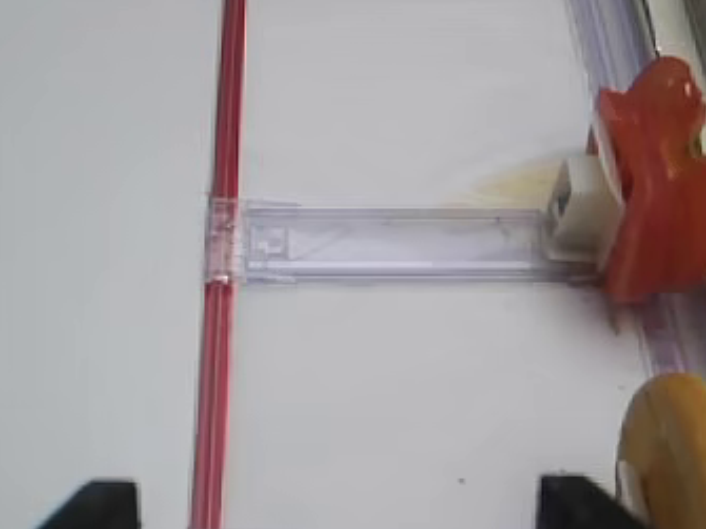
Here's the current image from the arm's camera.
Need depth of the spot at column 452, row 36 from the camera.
Approximately 48.3 centimeters
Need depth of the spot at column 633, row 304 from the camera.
Approximately 39.9 centimeters
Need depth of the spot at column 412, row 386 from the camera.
Approximately 37.4 centimeters
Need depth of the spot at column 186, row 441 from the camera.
Approximately 35.8 centimeters
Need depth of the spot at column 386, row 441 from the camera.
Approximately 36.1 centimeters
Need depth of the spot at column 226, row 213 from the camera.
Approximately 41.7 centimeters
